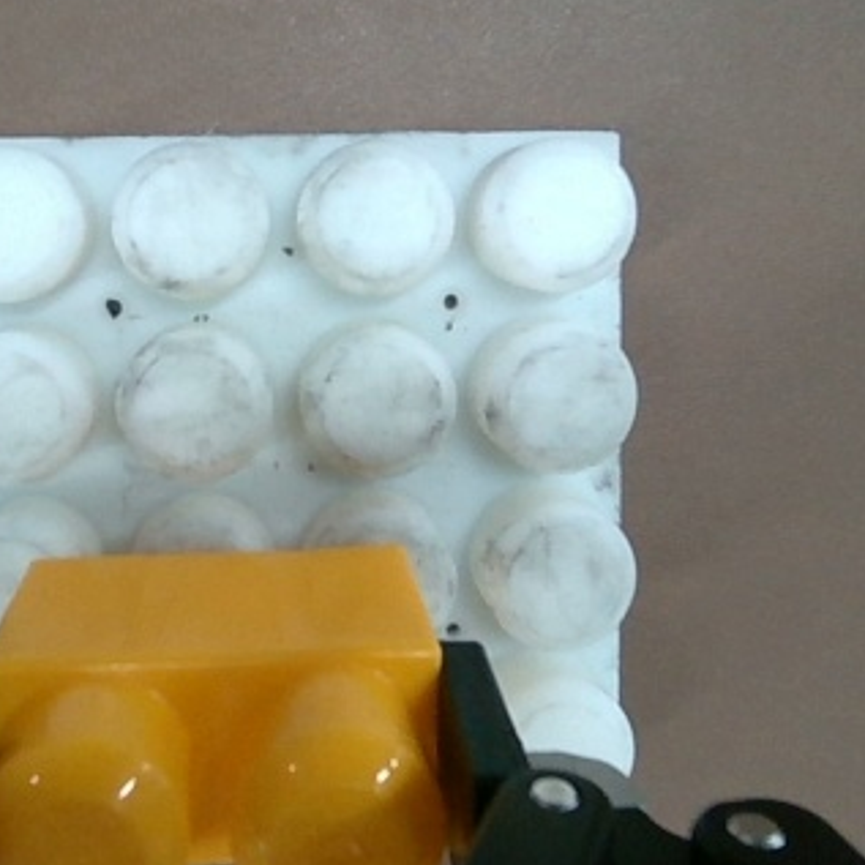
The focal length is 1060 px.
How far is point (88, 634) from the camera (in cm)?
14.5
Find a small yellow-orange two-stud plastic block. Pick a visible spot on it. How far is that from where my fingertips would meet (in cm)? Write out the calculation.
Where the fingertips would meet: at (217, 690), depth ≈ 16.4 cm
Small yellow-orange two-stud plastic block: at (186, 713), depth ≈ 13.8 cm
Forward = object depth − fingertip depth = 13.8 − 16.4 = -2.6 cm
Right of the fingertips ≈ -0.2 cm
Down from the fingertips ≈ -0.7 cm
Distance = √(forward² + right² + down²) = √((-2.6)² + (-0.2)² + (-0.7)²) = 2.7 cm
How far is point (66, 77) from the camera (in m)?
0.200
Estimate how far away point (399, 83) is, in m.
0.202
